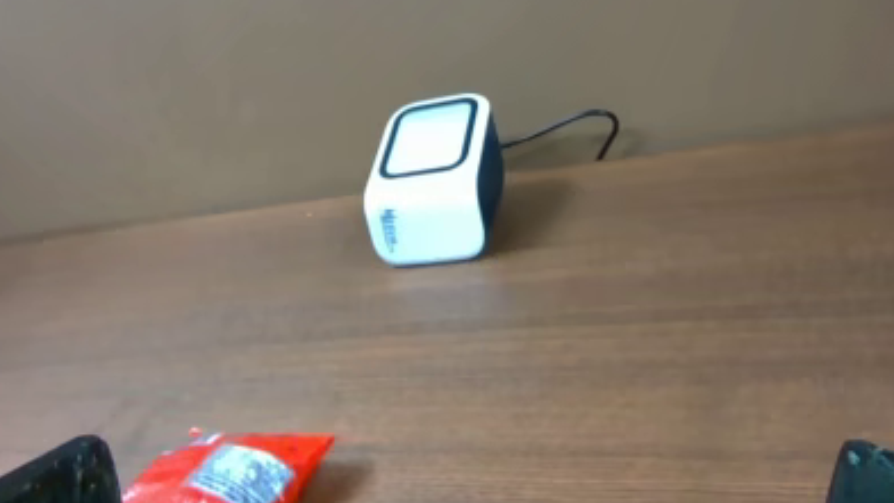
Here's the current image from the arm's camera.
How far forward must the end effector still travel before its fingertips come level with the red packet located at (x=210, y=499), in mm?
about 169 mm
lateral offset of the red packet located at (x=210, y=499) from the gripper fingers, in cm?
left by 11.8 cm
